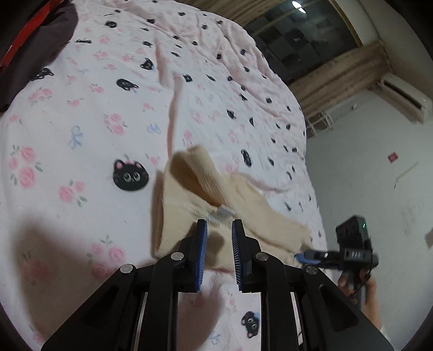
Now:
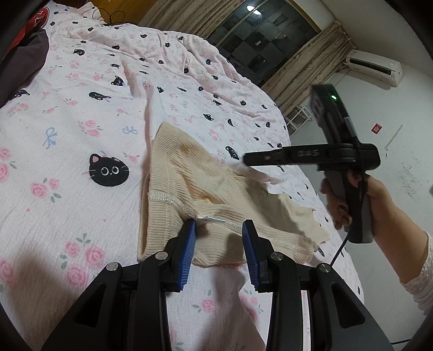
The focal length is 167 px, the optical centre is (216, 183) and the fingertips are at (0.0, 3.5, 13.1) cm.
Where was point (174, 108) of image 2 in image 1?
[200, 101]
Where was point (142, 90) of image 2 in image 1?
[171, 81]
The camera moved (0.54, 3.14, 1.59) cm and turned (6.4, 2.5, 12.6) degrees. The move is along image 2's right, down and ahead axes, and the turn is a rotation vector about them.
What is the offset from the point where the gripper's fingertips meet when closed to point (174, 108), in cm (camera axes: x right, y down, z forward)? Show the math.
Match in image 1: (200, 101)
Lens distortion: too large to triangulate
Depth ≈ 28.3 cm
Right of the camera ≈ -7.9 cm
Down from the camera ≈ -14.1 cm
From the fingertips = (right, down, depth) − fingertips = (-7.9, -14.1, 28.3) − (0.0, 3.5, 13.1) = (-7.9, -17.6, 15.2) cm
Between the fingers? no
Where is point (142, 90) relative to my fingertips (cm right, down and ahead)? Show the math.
Match in image 1: (171, 81)
Lens distortion: too large to triangulate
Depth ≈ 21.7 cm
Right of the camera ≈ -11.9 cm
Down from the camera ≈ -14.7 cm
From the fingertips = (right, down, depth) − fingertips = (-11.9, -14.7, 21.7) − (0.0, 3.5, 13.1) = (-11.9, -18.2, 8.6) cm
Between the fingers? no
